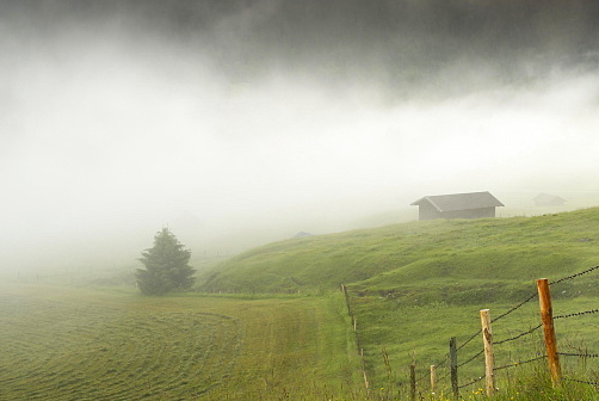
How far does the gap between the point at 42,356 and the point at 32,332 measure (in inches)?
536

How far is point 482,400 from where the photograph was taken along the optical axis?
8.61 m

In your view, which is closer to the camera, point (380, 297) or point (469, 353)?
point (469, 353)

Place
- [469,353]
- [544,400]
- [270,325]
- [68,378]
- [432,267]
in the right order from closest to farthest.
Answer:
[544,400] → [469,353] → [68,378] → [270,325] → [432,267]

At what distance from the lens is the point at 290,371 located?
41459mm

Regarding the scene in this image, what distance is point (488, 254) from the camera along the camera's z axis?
68.1 meters

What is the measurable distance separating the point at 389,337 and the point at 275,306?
2466 cm

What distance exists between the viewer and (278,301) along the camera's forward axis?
72.9 metres

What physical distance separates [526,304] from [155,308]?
4851 cm

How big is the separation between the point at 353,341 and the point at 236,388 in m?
10.4

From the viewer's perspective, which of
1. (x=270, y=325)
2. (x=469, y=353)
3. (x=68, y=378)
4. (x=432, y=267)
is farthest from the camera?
(x=432, y=267)

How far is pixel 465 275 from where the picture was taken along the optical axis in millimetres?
64039

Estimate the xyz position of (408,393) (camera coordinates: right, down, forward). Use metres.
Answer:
(3.37, 5.85, 18.10)

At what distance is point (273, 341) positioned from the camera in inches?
2031

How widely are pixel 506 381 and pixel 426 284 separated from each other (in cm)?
5414

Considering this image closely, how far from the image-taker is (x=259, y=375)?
41719 mm

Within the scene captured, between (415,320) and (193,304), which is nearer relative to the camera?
(415,320)

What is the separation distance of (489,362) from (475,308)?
42376 millimetres

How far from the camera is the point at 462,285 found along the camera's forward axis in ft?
194

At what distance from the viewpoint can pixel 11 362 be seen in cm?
5713

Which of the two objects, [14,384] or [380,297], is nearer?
[14,384]

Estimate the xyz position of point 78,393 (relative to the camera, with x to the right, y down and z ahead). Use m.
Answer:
(-14.36, 12.86, 43.27)

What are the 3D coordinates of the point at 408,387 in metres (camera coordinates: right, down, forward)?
(4.09, 6.87, 21.92)
